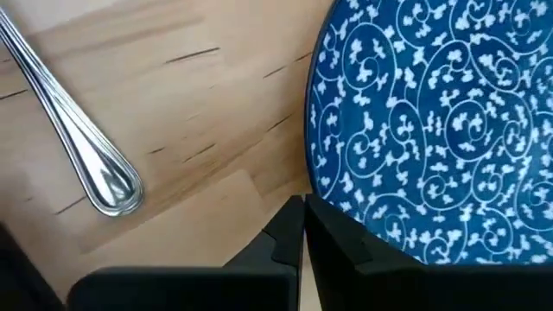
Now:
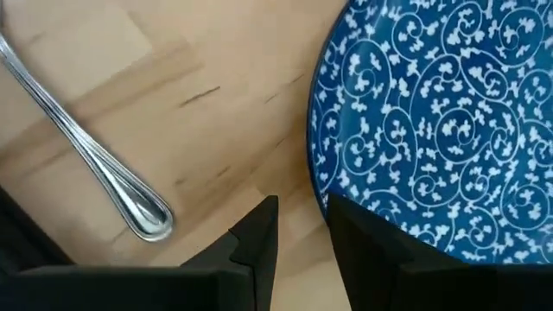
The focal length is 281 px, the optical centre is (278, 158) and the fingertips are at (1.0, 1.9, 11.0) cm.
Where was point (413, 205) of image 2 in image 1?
[423, 209]
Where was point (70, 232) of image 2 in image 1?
[9, 193]
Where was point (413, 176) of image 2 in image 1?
[422, 177]
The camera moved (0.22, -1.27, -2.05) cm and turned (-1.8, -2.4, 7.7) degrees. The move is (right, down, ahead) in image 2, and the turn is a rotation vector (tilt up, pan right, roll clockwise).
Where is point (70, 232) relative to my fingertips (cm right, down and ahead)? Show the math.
In image 1: (9, 193)
Lens distortion: small
Corrected for the turn = (9, 193) rotated by (1.8, 2.4, -7.7) degrees = (38, 216)
Parallax in x = 38 - 70 = -32 px
Pixels from centre = 38 - 278 = -240 px
Depth = (focal length * move right - pixels from centre * move ahead) / parallax = (281 * 0.22 - (-240) * (-2.05)) / (-32) = (61.82 - 492) / (-32) = -430.18 / (-32) = 13.4 cm
Right of the camera: about -10.1 cm
Down from the camera: about 3.6 cm
From the fingertips = (right, down, depth) - fingertips = (-10.1, 3.6, 13.4) - (1.0, 1.9, 11.0) = (-11.1, 1.7, 2.4) cm
Would closing now pinch that exact spot? no
